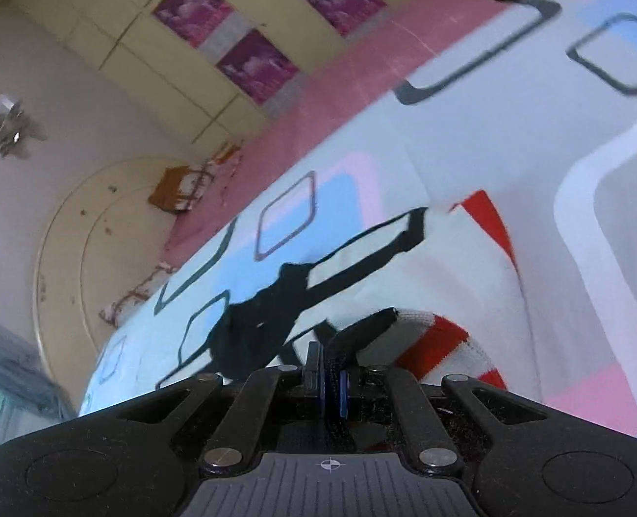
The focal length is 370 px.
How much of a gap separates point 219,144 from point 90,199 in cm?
124.3

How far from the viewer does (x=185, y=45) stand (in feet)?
6.84

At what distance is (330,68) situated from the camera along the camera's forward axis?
1707 millimetres

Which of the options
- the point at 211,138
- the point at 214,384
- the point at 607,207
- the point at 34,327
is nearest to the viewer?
the point at 214,384

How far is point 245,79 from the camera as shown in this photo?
90.56 inches

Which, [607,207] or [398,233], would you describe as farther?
[398,233]

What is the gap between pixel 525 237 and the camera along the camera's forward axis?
0.21 metres

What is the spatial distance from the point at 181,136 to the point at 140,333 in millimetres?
2210

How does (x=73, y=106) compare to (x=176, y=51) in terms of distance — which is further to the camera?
(x=176, y=51)

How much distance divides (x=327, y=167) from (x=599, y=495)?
469 mm

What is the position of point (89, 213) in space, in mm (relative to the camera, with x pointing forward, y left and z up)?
(1538, 1124, 226)

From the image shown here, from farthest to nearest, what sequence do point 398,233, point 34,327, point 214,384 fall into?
point 34,327
point 398,233
point 214,384

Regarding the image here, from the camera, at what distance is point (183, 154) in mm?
2424

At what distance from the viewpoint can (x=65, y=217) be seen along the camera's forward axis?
1414mm

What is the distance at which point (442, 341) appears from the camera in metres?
0.17

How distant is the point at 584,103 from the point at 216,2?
8.066 ft

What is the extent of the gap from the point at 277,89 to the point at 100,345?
197.6 cm

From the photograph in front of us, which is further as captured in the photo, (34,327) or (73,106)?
(73,106)

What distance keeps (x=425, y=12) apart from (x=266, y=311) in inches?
59.90

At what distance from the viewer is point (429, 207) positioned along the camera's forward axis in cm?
29.8

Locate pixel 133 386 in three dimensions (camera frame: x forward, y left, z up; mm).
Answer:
(558, 327, -222)

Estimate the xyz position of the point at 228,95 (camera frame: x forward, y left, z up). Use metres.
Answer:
(2.370, 0.644, 1.157)

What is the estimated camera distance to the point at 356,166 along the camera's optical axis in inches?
16.70
